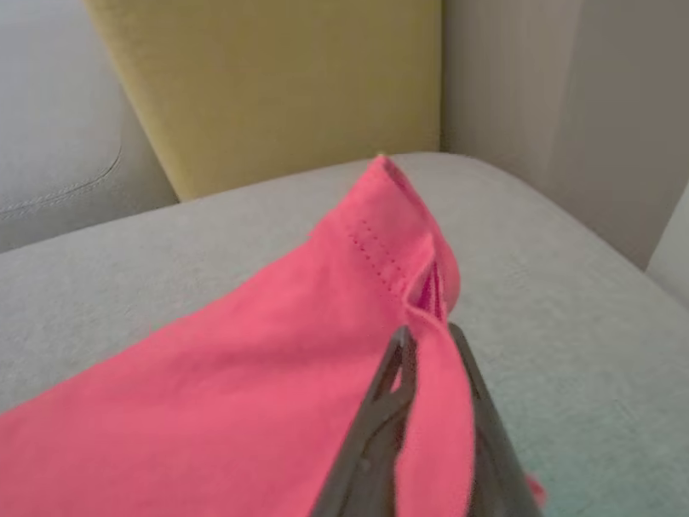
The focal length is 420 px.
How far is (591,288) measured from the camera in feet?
0.669

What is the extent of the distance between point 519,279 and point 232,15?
1.027 ft

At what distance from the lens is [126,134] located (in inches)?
20.81

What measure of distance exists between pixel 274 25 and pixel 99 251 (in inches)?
9.05

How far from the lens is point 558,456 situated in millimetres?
143

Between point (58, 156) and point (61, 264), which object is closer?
point (61, 264)

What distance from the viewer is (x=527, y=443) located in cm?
14.9

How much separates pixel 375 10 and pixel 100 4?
0.220 metres

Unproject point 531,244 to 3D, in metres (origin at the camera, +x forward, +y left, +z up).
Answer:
(0.239, -0.111, 0.009)

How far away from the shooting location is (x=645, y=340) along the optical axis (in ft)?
0.569

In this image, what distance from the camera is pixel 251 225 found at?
0.952 ft

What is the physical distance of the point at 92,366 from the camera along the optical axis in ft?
0.694

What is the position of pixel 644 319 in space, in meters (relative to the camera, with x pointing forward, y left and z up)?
(0.183, -0.148, -0.029)

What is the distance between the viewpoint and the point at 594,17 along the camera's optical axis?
309 millimetres

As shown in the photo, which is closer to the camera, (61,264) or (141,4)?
(61,264)

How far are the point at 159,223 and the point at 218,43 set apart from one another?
170 mm

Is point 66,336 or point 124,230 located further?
point 124,230

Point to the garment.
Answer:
(217, 389)
